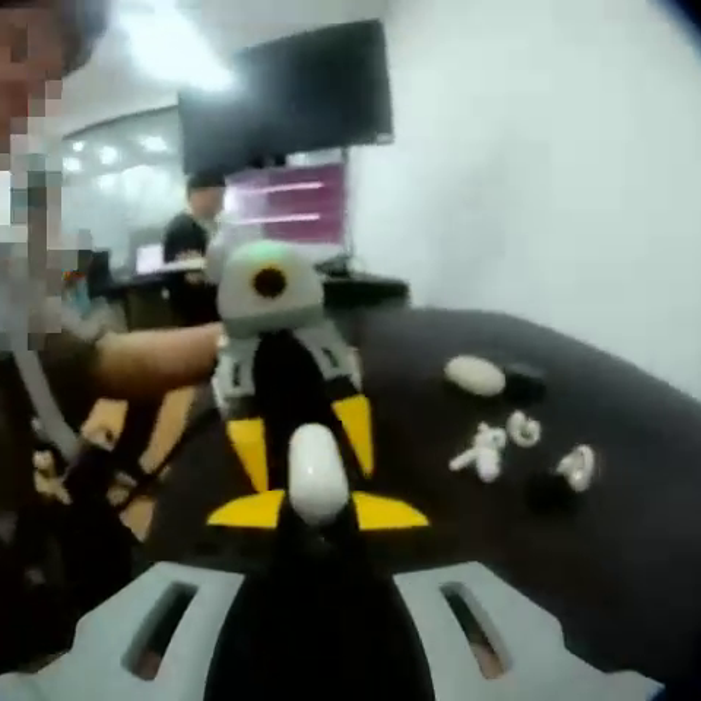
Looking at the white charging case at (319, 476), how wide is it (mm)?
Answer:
22
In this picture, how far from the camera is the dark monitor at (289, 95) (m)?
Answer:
0.556
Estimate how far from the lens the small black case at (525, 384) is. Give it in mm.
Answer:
256
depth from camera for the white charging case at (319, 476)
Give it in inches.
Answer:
4.3
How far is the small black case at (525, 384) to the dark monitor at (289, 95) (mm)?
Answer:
769
